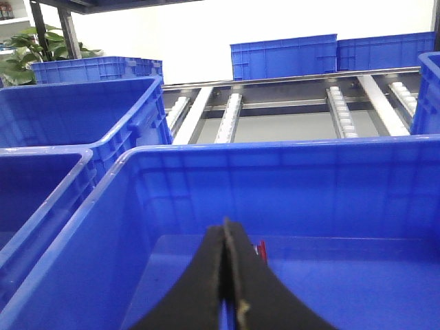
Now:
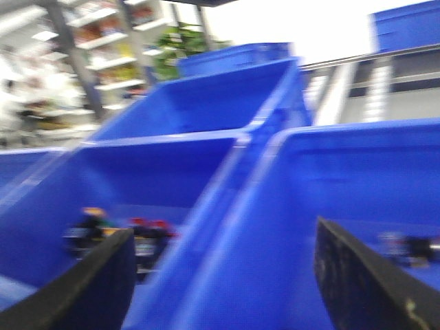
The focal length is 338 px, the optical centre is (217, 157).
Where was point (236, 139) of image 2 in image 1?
[81, 155]
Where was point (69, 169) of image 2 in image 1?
out of view
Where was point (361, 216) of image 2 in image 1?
[204, 231]
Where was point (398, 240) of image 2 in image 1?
hidden
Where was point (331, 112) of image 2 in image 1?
[188, 131]
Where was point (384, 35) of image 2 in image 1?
[239, 65]
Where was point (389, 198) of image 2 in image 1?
[225, 212]
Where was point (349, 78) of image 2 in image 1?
[207, 100]
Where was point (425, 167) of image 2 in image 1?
[252, 184]
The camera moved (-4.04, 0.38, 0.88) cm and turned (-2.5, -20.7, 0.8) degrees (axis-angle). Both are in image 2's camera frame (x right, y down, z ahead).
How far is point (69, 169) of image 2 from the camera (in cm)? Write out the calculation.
Same point in image 1: out of view, so can't triangulate
Depth ≈ 71.3 cm
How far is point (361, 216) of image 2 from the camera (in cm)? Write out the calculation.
Same point in image 1: (204, 231)
Lens distortion: small
Without the rotation = (204, 231) rotated by (2.5, 20.7, -0.8) degrees = (331, 218)
Disparity in x = 331 − 361 = -30 px
Pixels from centre = 331 − 217 = 114 px
Depth = (focal length × move right − pixels from centre × move ahead) ÷ disparity = (338 × (-4.04) − 114 × 0.88) ÷ (-30) = (-1365.52 − 100.32) ÷ (-30) = -1465.84 ÷ (-30) = 48.9 cm
